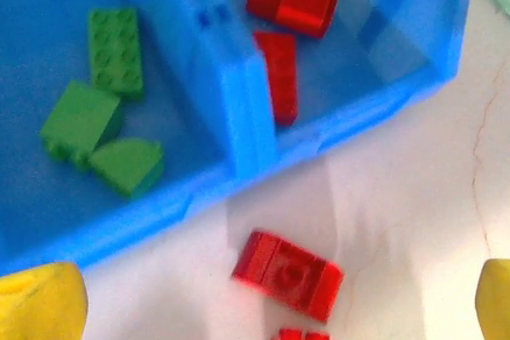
For an arm entering from the right edge of the camera's view, which of the green brick located at (128,162) or the red lego located at (289,273) is first in line?
Answer:
The red lego.
After an up-down flip of the picture, where would the green lego located at (115,68) sit relative to the red lego located at (289,273): left or right?
Answer:
Left.
Were the green brick located at (128,162) moved across to the gripper's other side, would it appear right of the gripper in the image?
Answer:
Yes.
If a level laser beam moves downward across the image from its top, which of the green lego located at (115,68) or the green brick located at (128,162) does it cross first?
Answer:
The green lego.
With a gradient filter shading the lower part of the frame, which of the red lego located at (289,273) or the green brick located at (128,162) receives heavier shading?
Answer:
The red lego.
